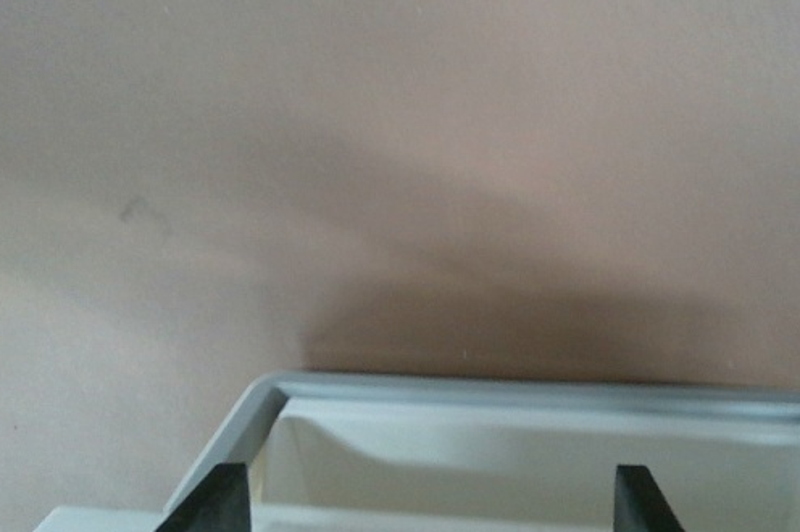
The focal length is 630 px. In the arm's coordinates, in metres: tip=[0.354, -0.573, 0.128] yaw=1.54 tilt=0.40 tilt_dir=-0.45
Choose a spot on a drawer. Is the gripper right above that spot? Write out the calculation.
Drawer: at (547, 405)
Spot straight below the gripper: (497, 270)
Offset right in the picture: about 0.025 m
Offset up in the picture: about -0.062 m
Picture right, in the arm's axes = (cos(yaw), sin(yaw)) = (cos(1.54), sin(1.54)) = (0.031, 1.000)
Picture up, in the arm's axes = (-sin(yaw), cos(yaw)) = (-1.000, 0.031)
Move = offset right * picture right + offset up * picture up = 0.025 * (0.031, 1.000) + (-0.062) * (-1.000, 0.031) = (0.063, 0.023) m
Target = tip + move = (0.354, -0.573) + (0.063, 0.023) = (0.417, -0.550) m
Distance to move = sqrt(0.063^2 + 0.023^2) = 0.067 m
Lined up (within 0.02 m)? 0.067 >= 0.02, so no
